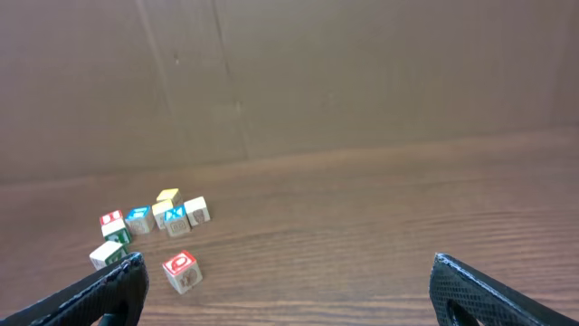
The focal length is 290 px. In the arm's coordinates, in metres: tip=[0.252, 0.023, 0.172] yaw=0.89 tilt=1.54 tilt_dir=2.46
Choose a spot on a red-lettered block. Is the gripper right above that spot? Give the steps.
Red-lettered block: pixel (182, 266)
Spot straight below the gripper: below the picture
Offset right in the picture ~ -0.146 m
Offset up in the picture ~ 0.176 m
Picture right, in the arm's axes = (cos(yaw), sin(yaw)) = (cos(0.89), sin(0.89)) = (0.629, 0.777)
Picture up, in the arm's axes = (-sin(yaw), cos(yaw)) = (-0.777, 0.629)
Move = offset right * picture right + offset up * picture up = -0.146 * (0.629, 0.777) + 0.176 * (-0.777, 0.629) = (-0.229, -0.003) m
Target = tip + move = (0.252, 0.023) + (-0.229, -0.003) = (0.023, 0.020) m
Length of the move = sqrt((-0.229)**2 + (-0.003)**2) = 0.229 m
Lined up (within 0.02 m)? 0.229 >= 0.02, so no
